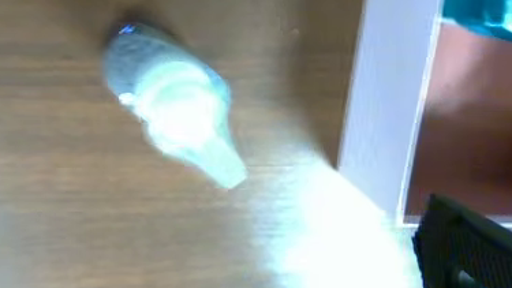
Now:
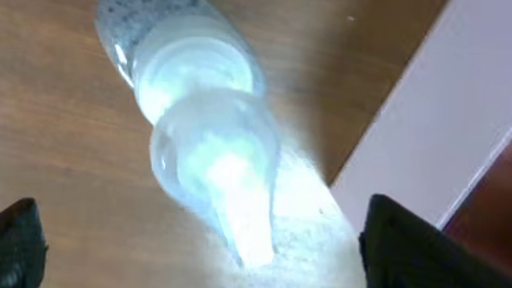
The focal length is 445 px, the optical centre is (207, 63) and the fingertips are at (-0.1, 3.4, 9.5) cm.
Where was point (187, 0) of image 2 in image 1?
[156, 47]
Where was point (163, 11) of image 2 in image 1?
[142, 58]
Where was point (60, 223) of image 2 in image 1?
[125, 263]
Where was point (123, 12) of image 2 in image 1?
[118, 66]
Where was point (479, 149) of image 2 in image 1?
[415, 88]
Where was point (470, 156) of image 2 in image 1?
[411, 100]
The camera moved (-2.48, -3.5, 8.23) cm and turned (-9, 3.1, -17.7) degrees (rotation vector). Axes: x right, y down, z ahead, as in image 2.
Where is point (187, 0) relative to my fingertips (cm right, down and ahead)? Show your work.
Same point in image 1: (156, 47)
Lens distortion: small
Corrected for the turn = (156, 47) rotated by (9, -3.1, 17.7) degrees = (149, -42)
Disparity in y = -42 − 0 = -42 px
Pixels from centre = -42 − 63 = -105 px
Depth = (focal length × move down − pixels from centre × move ahead) / disparity = (445 × (-3.5) − (-105) × 8.23) / (-42) = (-1557.5 − (-864.15)) / (-42) = -693.35 / (-42) = 16.5 cm
Right of the camera = (x − centre x) × depth / focal length = (187 − 207) × 16.5 / 445 = -0.7 cm
Down from the camera = (y − centre y) × depth / focal length = (0 − 63) × 16.5 / 445 = -2.3 cm
From the fingertips = (right, down, depth) − fingertips = (-0.7, -2.3, 16.5) − (-0.1, 3.4, 9.5) = (-0.6, -5.7, 7.0) cm
Is that point where the fingertips would close? no
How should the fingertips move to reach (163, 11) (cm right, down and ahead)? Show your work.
Same point in image 1: (142, 58)
Lens distortion: small
Corrected for the turn = (142, 58) rotated by (9, -3.1, 17.7) degrees = (132, -36)
Disparity in y = -36 − 11 = -47 px
Pixels from centre = -36 − 63 = -99 px
Depth = (focal length × move down − pixels from centre × move ahead) / disparity = (445 × (-3.5) − (-99) × 8.23) / (-47) = (-1557.5 − (-814.77)) / (-47) = -742.73 / (-47) = 15.8 cm
Right of the camera = (x − centre x) × depth / focal length = (163 − 207) × 15.8 / 445 = -1.6 cm
Down from the camera = (y − centre y) × depth / focal length = (11 − 63) × 15.8 / 445 = -1.8 cm
From the fingertips = (right, down, depth) − fingertips = (-1.6, -1.8, 15.8) − (-0.1, 3.4, 9.5) = (-1.5, -5.2, 6.3) cm
Is that point where the fingertips would close? no
